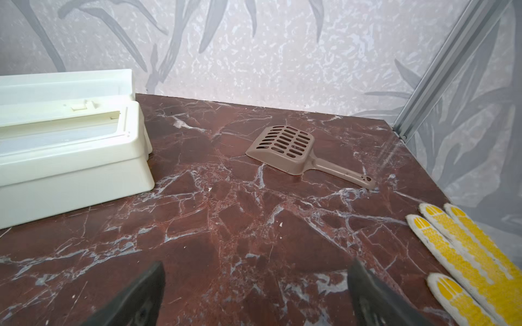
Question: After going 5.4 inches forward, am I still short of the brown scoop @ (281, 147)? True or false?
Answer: True

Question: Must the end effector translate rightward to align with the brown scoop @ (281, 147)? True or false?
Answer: True

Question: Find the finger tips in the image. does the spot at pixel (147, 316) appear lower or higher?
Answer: Lower

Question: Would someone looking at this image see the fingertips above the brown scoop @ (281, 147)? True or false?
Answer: False

